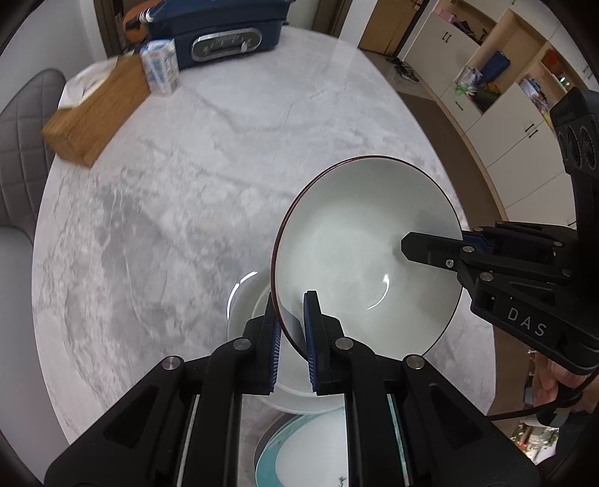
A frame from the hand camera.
- Where along the depth axis is the point at (337, 160), counting from the camera (inches)?
- around 13.1 inches
- What is the direct line distance between the point at (367, 271) and the point at (179, 168) (inches)?
- around 11.0 inches
- What is the true 3D distance from the point at (337, 160) to the point at (99, 225) (inches)?
- around 14.4 inches
- How far back from the lens is the point at (188, 57) (inches)?
- around 12.6 inches
